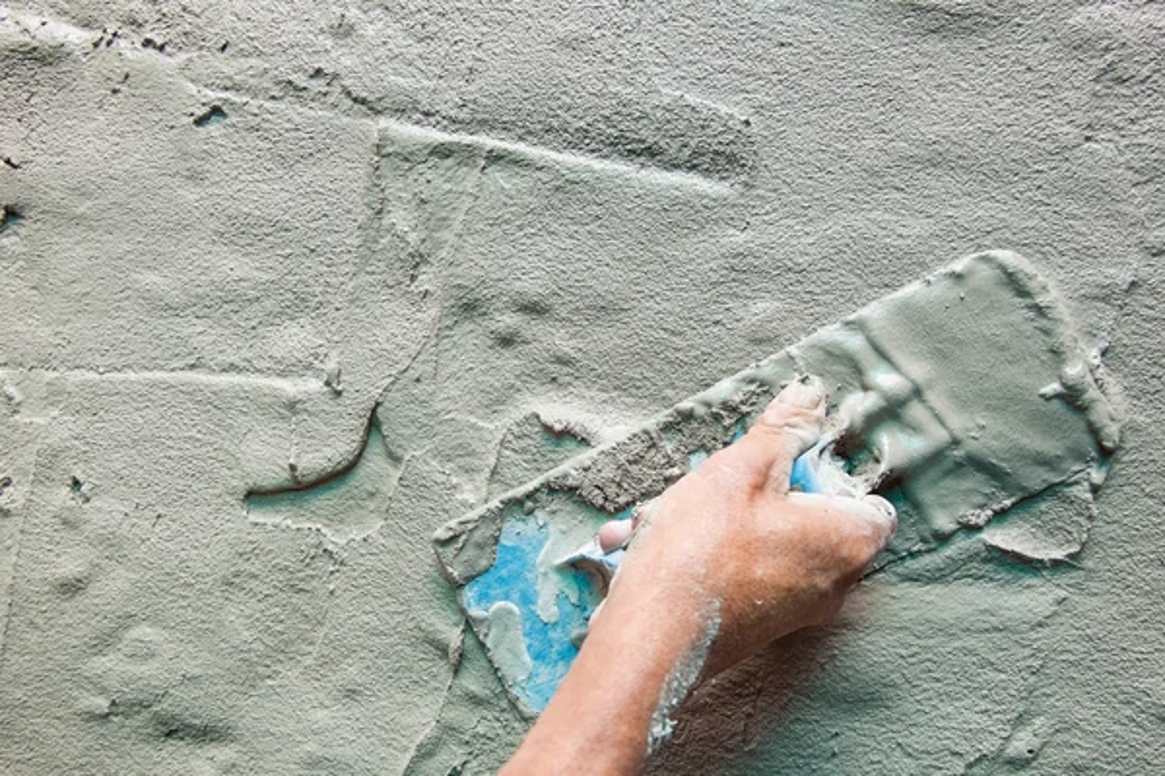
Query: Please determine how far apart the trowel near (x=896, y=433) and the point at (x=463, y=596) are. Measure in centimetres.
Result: approx 22.0 centimetres
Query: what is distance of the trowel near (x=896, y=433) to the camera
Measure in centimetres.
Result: Roughly 69.2 centimetres from the viewpoint.
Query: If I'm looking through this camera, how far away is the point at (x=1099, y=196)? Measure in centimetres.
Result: It's 67.8 centimetres away.
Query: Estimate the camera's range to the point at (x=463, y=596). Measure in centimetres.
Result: I'd say 71.5 centimetres.
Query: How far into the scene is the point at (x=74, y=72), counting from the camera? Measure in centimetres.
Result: About 74.4 centimetres.
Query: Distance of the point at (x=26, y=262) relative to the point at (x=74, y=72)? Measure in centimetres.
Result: roughly 9.9 centimetres
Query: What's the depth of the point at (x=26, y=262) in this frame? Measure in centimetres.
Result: About 74.3 centimetres.
